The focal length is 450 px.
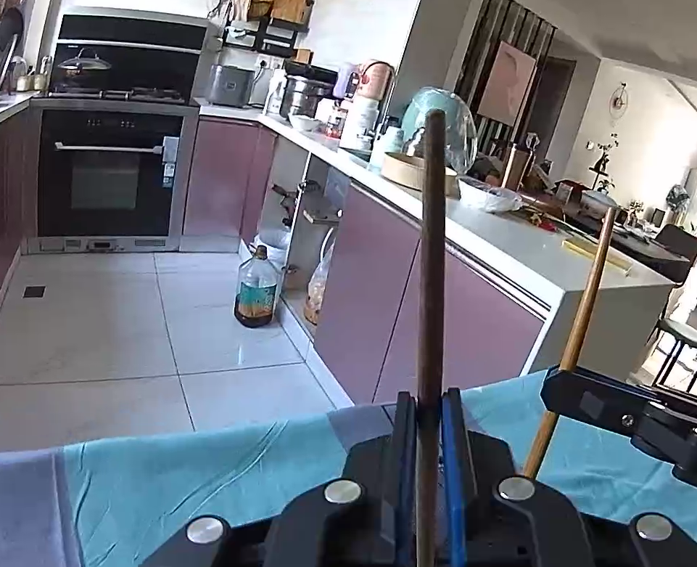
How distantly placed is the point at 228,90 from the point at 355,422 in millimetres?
2122

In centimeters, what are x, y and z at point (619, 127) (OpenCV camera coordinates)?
(295.8, -179.5, 411.1)

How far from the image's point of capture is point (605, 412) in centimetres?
16.0

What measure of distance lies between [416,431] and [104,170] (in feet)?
7.50

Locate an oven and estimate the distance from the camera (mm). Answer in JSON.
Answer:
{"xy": [113, 177], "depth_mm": 1966}

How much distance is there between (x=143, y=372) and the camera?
1449 mm

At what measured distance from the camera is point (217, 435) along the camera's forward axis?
0.37 metres

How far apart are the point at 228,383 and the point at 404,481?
1534mm

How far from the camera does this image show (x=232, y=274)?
2.25 meters

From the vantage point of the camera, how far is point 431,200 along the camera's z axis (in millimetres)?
110

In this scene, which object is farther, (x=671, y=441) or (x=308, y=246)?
(x=308, y=246)

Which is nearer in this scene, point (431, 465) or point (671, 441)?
point (431, 465)

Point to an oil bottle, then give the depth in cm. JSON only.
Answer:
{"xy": [256, 293], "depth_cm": 180.2}

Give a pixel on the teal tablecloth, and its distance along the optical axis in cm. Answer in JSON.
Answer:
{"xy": [146, 496], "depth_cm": 29.5}

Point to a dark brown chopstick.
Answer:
(432, 271)

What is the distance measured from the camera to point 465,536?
68mm

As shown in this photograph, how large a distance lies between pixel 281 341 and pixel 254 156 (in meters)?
1.02

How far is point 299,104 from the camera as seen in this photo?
1926 mm

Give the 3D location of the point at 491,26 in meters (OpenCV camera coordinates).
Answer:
(1.091, -2.137, 3.106)

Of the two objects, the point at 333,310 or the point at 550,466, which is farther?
the point at 333,310

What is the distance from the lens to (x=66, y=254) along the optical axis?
6.611ft
